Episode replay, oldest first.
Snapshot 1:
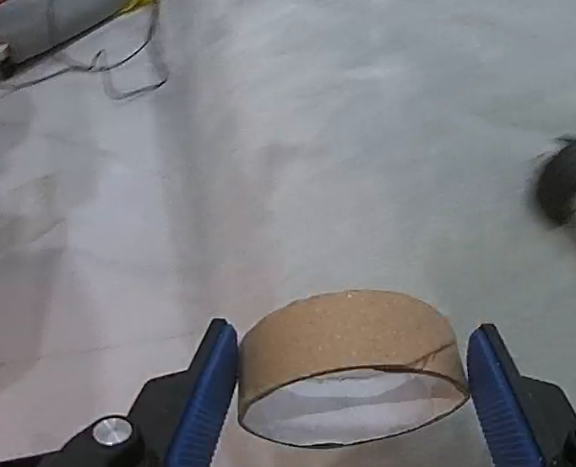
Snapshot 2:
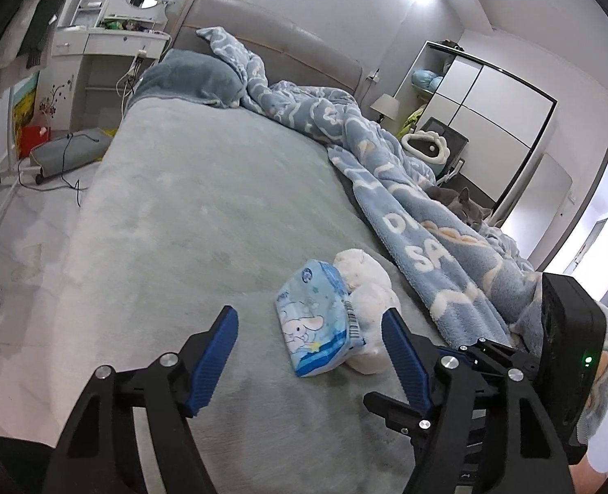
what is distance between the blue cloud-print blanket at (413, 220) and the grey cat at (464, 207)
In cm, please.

28.3

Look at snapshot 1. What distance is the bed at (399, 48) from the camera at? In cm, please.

30.8

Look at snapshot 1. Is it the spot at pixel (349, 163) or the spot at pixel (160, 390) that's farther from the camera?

spot at pixel (349, 163)

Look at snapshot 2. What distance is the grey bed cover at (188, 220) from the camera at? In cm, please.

24.2

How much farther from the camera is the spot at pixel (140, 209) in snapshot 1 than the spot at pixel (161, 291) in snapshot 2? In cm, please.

64.3

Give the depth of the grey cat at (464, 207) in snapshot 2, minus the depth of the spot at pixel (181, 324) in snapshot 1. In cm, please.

-13.1

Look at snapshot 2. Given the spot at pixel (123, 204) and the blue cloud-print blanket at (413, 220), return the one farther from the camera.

blue cloud-print blanket at (413, 220)

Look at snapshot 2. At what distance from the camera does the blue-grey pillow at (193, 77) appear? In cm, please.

67.7

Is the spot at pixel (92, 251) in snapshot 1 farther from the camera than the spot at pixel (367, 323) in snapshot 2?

Yep.

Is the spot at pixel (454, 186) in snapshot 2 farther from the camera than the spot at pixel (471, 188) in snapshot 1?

Yep.

